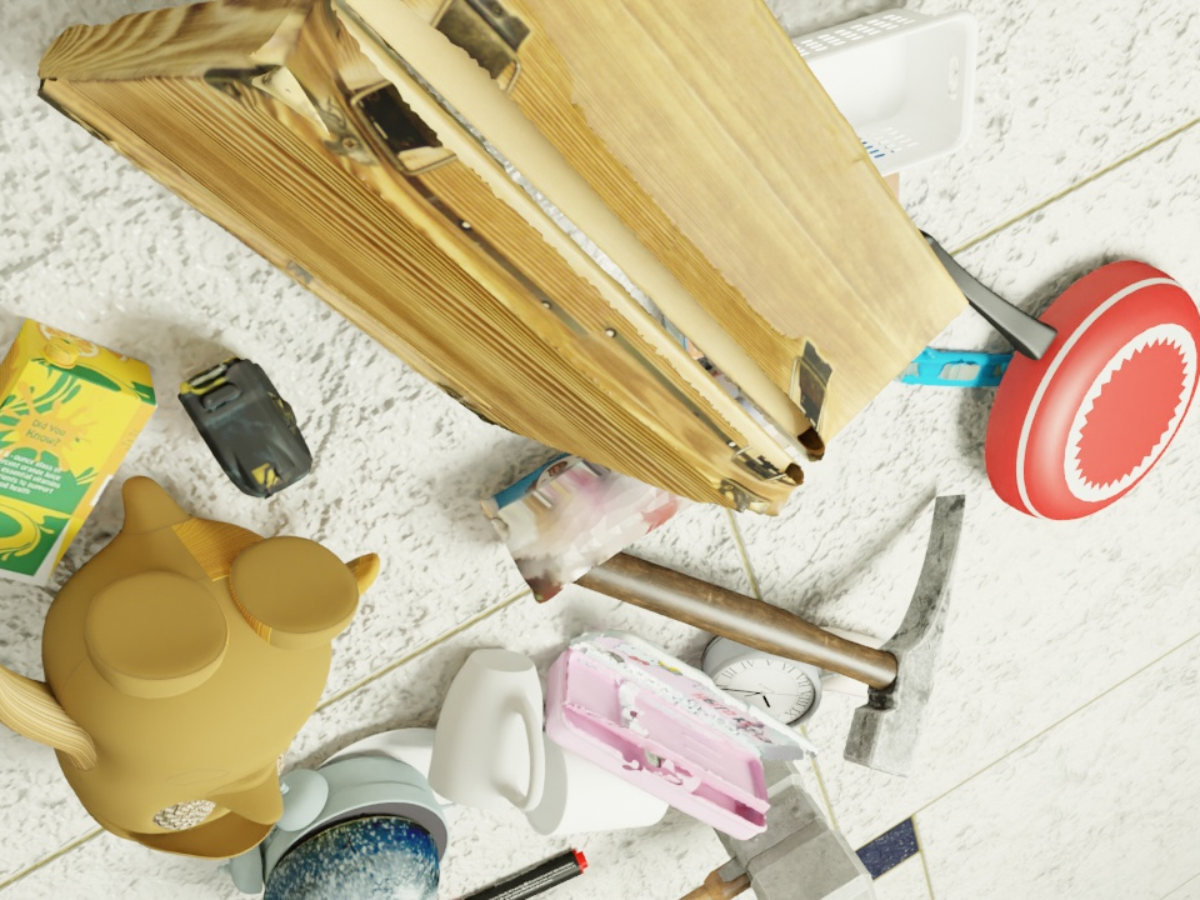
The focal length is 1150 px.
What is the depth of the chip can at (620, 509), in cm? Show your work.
Edges: (510, 554), (746, 398)
Actual span parallel to the image plane ≈ 17.4 cm
Span in pixels = √((746 − 510)² + (554 − 398)²) = 283 px
Distance from the camera = focal length × actual span / span in pixels = 1150 × 17.4 / 283 = 70.7 cm
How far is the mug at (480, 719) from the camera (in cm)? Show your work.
Edges: (486, 648), (486, 809)
Actual span parallel to the image plane ≈ 10.7 cm
Span in pixels = 809 − 648 = 161 px
Distance from the camera = focal length × actual span / span in pixels = 1150 × 10.7 / 161 = 76.4 cm
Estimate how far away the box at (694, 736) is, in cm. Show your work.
Edges: (550, 669), (767, 786)
Actual span parallel to the image plane ≈ 17.7 cm
Span in pixels = √((767 − 550)² + (786 − 669)²) = 247 px
Distance from the camera = focal length × actual span / span in pixels = 1150 × 17.7 / 247 = 82.4 cm
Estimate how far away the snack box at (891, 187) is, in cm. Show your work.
Edges: (662, 321), (899, 181)
Actual span parallel to the image plane ≈ 16.3 cm
Span in pixels = √((899 − 662)² + (321 − 181)²) = 275 px
Distance from the camera = focal length × actual span / span in pixels = 1150 × 16.3 / 275 = 68.2 cm
